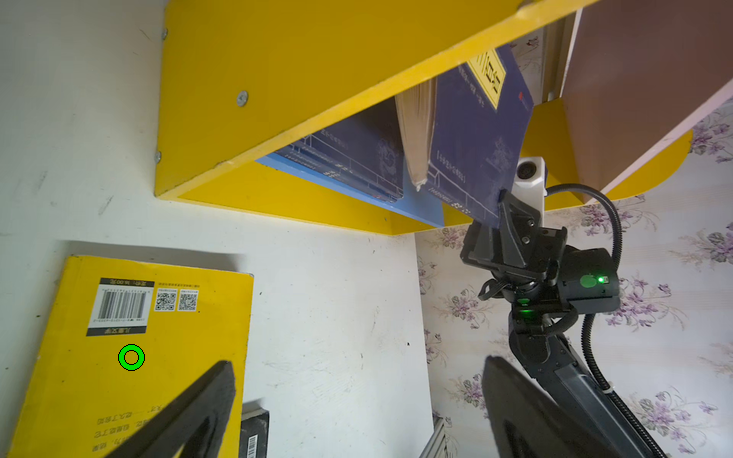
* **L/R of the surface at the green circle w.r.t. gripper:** Left
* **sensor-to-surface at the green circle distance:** 0.20 metres
